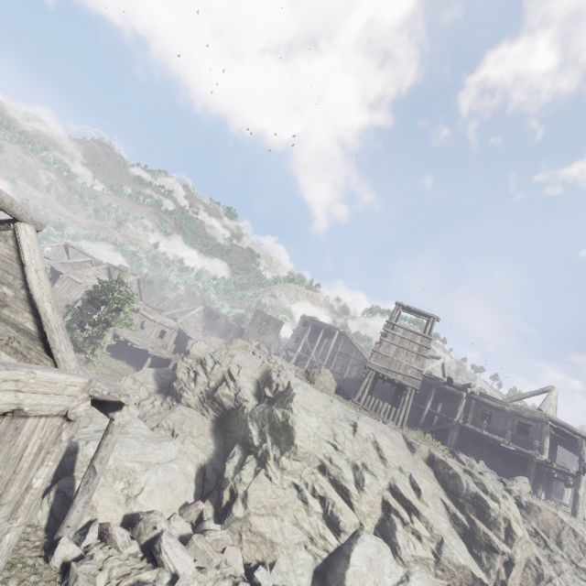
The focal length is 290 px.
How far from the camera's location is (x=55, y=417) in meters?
6.17

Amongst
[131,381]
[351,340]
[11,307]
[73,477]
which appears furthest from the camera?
[351,340]

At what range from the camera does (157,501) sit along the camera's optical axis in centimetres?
1017

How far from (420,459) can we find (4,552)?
1477 centimetres

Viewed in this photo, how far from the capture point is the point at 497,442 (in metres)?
20.4

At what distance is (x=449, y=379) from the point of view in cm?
2406

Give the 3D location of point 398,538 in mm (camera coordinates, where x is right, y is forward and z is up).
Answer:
(3852, 10672, -8954)

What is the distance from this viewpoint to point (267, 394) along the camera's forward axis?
14594 millimetres

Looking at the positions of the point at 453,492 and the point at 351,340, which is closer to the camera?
the point at 453,492

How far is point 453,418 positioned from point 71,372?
2483 cm

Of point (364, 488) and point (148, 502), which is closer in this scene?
point (148, 502)

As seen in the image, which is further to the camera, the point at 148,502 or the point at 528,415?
the point at 528,415

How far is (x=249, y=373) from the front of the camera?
16.1 metres

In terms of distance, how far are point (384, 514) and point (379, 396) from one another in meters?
19.2

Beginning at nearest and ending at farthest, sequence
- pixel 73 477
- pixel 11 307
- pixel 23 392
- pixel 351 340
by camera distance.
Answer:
pixel 23 392 < pixel 11 307 < pixel 73 477 < pixel 351 340

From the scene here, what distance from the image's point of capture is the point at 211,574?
26.6ft

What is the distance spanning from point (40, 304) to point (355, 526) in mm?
12432

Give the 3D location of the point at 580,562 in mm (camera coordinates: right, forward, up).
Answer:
(11556, 11758, -10821)

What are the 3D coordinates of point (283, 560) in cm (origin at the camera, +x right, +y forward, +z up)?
(-32, 960, -878)

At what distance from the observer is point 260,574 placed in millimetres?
8977

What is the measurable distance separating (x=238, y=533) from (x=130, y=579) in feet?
11.5

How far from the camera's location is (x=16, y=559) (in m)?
7.22

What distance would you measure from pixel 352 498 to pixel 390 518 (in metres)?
1.73
